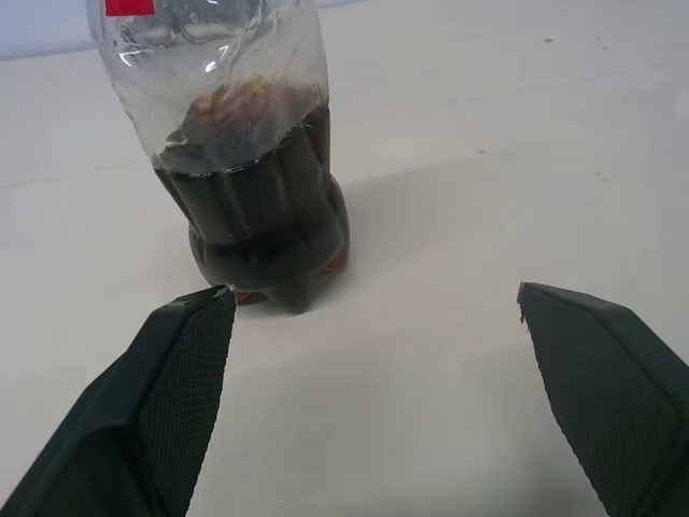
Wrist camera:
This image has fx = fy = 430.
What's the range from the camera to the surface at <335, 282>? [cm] Approximately 18.1 centimeters.
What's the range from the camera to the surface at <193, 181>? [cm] Approximately 13.2 centimeters.
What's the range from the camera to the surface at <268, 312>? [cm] Approximately 17.2 centimeters.
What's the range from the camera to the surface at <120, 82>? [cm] Approximately 12.3 centimeters.
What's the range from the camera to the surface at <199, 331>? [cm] Approximately 7.8 centimeters.
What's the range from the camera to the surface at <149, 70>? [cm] Approximately 11.9 centimeters.
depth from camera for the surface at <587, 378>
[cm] Estimated at 7.5 centimeters.
